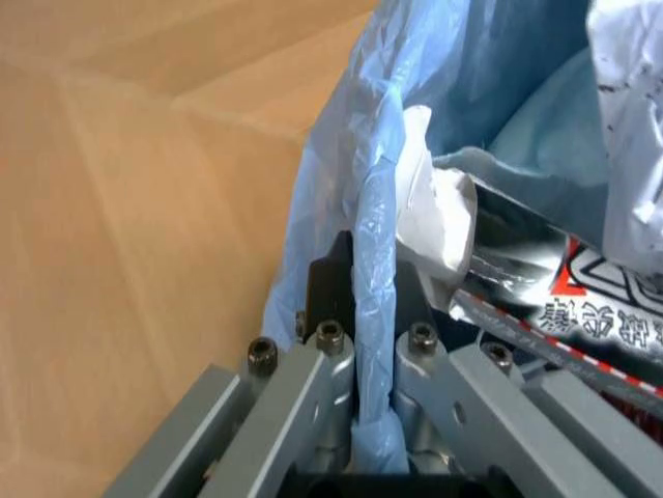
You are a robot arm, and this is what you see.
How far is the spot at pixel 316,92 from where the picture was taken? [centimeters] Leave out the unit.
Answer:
60.0
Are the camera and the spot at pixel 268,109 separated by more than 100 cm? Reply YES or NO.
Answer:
NO.
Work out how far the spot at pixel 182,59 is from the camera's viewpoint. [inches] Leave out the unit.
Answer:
23.4
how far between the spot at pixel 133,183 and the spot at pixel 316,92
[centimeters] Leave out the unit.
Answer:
31.8
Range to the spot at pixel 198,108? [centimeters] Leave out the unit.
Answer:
55.8
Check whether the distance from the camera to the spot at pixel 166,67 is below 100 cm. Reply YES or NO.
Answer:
YES.
